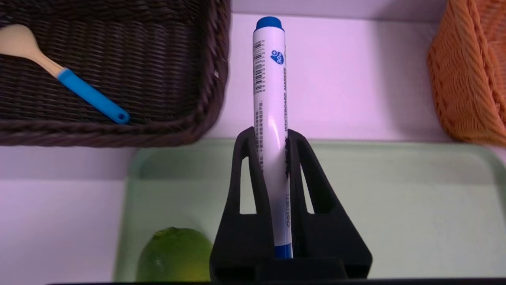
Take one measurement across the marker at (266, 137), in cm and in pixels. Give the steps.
Physical span ≈ 1.6 cm
Edges: (255, 138), (287, 137)
Apparent span = √((287 - 255)² + (138 - 137)²) = 32 px
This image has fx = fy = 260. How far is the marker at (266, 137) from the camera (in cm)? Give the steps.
Distance = focal length × physical span / apparent span = 260 × 1.6 / 32 = 13.0 cm
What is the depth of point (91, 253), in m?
0.23
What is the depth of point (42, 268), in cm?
22.9
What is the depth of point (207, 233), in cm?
24.3
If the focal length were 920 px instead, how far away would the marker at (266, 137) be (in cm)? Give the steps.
Distance = focal length × physical span / apparent span = 920 × 1.6 / 32 = 46.0 cm
